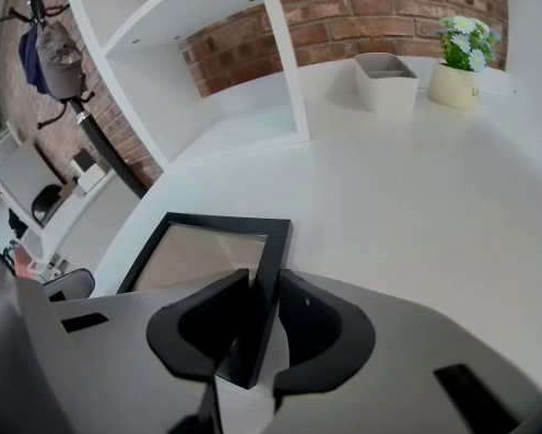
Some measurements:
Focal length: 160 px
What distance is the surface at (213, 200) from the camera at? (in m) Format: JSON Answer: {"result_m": 0.188}
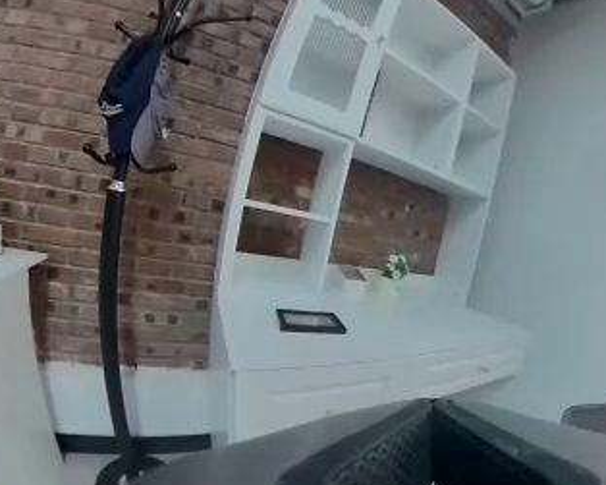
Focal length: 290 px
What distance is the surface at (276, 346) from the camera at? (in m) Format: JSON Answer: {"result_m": 0.568}
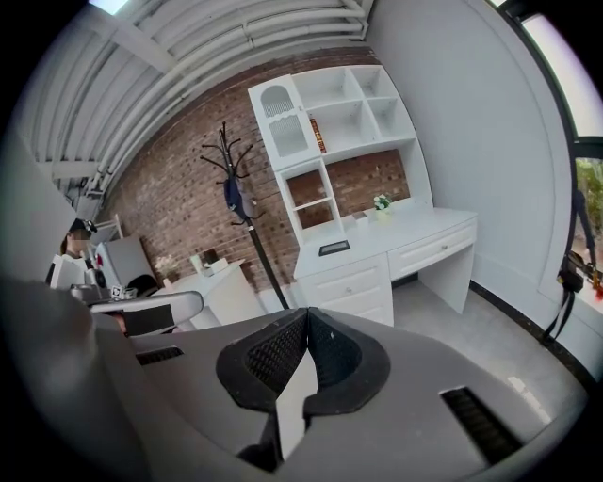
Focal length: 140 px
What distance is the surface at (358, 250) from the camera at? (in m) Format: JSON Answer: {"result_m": 0.608}
